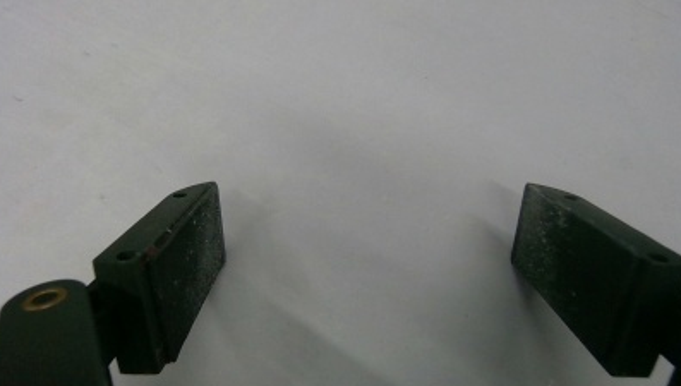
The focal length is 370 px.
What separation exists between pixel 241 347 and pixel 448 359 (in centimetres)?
4.9

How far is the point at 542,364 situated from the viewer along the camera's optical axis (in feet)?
0.285

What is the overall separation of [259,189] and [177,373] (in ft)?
0.164

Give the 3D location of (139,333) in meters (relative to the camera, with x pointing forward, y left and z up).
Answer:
(0.057, 0.031, -0.022)

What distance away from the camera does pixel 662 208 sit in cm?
10.5

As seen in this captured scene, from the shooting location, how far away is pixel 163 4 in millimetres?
142

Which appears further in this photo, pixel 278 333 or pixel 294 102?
pixel 294 102

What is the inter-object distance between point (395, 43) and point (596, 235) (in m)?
0.094

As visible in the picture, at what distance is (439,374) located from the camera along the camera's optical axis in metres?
0.086

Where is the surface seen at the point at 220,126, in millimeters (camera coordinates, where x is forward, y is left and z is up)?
(117, 38, 21)

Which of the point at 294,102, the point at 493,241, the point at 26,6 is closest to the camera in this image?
the point at 493,241

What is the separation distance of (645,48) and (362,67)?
102 millimetres

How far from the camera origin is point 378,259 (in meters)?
0.098

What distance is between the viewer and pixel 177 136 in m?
0.115

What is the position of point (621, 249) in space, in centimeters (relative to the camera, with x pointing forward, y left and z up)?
(6.1, -4.6, -0.9)

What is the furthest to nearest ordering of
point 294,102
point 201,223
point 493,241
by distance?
1. point 294,102
2. point 493,241
3. point 201,223

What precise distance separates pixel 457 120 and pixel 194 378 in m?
0.102

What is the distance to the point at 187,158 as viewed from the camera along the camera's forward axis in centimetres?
11.1

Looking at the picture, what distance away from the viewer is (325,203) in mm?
105

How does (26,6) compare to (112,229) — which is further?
(26,6)

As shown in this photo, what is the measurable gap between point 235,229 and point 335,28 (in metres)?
0.083

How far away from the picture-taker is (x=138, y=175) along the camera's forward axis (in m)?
0.109
